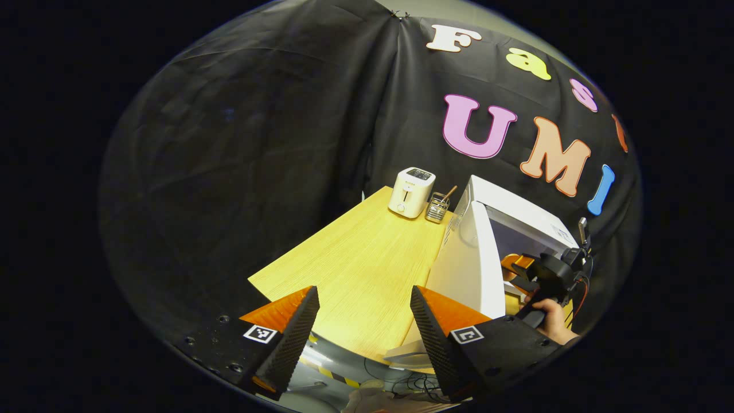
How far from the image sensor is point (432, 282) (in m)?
0.366

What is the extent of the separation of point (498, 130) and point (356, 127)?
0.642 m

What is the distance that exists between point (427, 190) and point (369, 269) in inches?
15.92

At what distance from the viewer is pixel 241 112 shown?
0.314 m

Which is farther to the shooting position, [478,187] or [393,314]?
[478,187]

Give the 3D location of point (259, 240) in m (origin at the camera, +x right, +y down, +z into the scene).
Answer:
(-0.340, 0.107, 0.507)

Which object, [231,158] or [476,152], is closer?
[231,158]

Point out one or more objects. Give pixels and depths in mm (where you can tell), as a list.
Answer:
- white toaster (412, 193): 650 mm
- small wire holder (438, 207)

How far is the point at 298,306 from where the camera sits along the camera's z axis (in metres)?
0.101

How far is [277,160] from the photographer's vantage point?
0.470m

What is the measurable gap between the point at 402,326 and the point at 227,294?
58.0 cm

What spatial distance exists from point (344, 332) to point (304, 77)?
0.750 meters

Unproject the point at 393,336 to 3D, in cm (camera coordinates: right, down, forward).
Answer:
(5.4, 28.4, 27.9)

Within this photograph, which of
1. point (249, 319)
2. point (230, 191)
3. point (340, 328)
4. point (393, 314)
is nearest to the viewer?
point (249, 319)

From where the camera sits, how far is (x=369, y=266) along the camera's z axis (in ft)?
1.463

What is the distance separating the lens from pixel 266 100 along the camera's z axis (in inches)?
13.81

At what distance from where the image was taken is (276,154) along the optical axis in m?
0.459

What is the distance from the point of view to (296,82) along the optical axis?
38.8 centimetres
